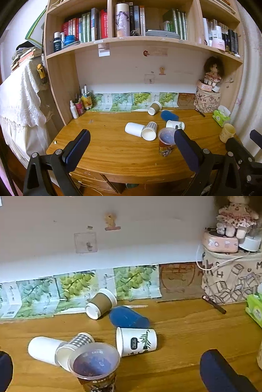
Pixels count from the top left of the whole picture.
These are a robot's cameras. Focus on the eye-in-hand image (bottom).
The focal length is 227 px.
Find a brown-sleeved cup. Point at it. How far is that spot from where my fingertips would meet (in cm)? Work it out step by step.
Where the fingertips would meet: pixel (108, 347), depth ≈ 12.9 cm
Brown-sleeved cup: pixel (100, 303), depth ≈ 66.3 cm
Forward = object depth - fingertip depth = 66.3 - 12.9 = 53.4 cm
Right of the fingertips ≈ -2.3 cm
Down from the fingertips ≈ 1.5 cm
Total distance = √(forward² + right² + down²) = √(53.4² + (-2.3)² + 1.5²) = 53.5 cm
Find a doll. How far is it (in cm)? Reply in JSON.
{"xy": [237, 212], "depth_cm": 57.0}
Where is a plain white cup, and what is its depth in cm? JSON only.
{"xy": [41, 349], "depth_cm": 50.3}
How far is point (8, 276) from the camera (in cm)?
77.9
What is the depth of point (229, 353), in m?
0.464
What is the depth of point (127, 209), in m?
0.675
